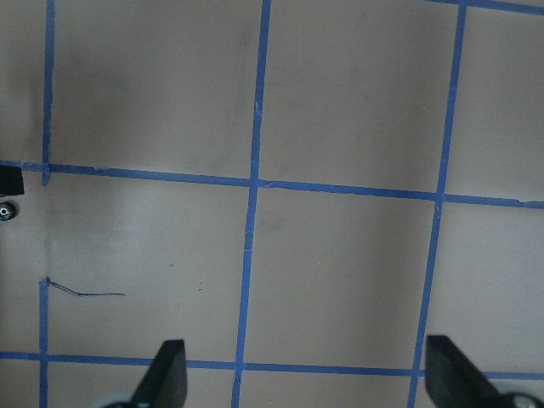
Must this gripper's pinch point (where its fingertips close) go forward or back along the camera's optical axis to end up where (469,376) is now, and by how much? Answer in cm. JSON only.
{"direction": "back", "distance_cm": 4.6}

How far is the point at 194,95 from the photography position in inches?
18.44

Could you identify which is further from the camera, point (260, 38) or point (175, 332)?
point (175, 332)

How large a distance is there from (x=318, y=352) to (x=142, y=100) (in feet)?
1.268

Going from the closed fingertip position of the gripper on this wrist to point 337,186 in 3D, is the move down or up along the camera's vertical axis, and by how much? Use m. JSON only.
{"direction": "up", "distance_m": 0.080}

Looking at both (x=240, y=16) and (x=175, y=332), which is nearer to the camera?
(x=240, y=16)

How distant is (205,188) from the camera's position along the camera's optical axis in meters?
0.484

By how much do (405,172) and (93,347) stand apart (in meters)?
0.453

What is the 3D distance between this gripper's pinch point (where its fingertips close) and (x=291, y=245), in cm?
34.1

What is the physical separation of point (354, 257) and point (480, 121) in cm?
23.2

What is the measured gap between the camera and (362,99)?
1.584 ft

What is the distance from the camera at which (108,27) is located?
17.78 inches

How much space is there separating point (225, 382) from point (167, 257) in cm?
18.4

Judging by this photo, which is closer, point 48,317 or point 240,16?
point 240,16

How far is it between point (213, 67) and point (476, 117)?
1.085 feet

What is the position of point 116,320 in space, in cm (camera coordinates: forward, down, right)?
(49.7, 14.6, -19.8)

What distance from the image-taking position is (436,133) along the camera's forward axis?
495 millimetres

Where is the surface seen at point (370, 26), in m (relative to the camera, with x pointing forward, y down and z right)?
(0.472, -0.212, 0.115)

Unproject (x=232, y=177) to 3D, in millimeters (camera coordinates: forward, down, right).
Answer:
(484, -33, -51)

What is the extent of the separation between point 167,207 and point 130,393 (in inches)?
9.77

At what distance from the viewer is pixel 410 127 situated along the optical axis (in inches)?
19.35

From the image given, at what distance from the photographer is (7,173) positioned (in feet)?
1.249

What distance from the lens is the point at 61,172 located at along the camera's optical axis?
0.469 metres

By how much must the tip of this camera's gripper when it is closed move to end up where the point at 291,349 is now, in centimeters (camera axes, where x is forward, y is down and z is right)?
(35.8, 13.4, 1.2)

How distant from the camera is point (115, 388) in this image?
0.508 metres
